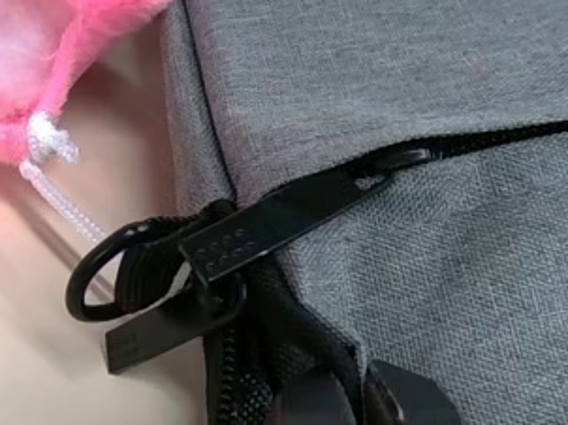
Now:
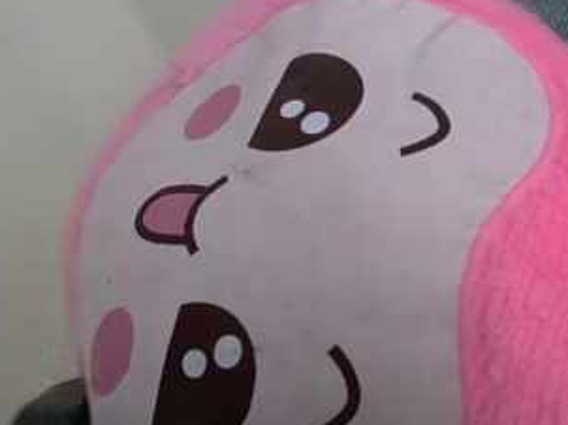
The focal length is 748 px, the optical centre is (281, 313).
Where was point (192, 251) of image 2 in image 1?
out of view
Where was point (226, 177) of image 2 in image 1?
out of view
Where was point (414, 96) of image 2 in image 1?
out of view
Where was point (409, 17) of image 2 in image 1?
out of view
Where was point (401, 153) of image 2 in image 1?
out of view
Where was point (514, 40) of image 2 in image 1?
out of view
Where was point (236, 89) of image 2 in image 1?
out of view
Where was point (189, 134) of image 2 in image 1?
out of view
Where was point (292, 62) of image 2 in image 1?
out of view
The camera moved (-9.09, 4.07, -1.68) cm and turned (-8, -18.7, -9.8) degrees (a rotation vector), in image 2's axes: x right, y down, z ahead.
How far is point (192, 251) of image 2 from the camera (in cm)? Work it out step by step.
Match in image 1: out of view, so can't triangulate
Depth by eye ≈ 8.0 cm
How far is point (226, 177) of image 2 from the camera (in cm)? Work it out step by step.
Match in image 1: out of view, so can't triangulate
Depth by eye ≈ 8.3 cm
